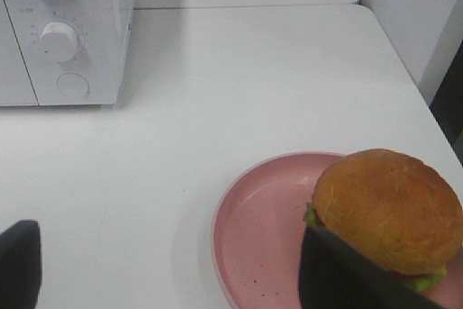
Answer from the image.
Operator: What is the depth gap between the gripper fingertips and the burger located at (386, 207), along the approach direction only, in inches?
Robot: About 6.9 inches.
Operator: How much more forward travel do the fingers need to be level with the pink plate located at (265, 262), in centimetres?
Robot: 22.3 centimetres ahead.
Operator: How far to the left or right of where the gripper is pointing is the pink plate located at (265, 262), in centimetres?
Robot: About 8.3 centimetres right.
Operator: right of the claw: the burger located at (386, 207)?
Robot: yes
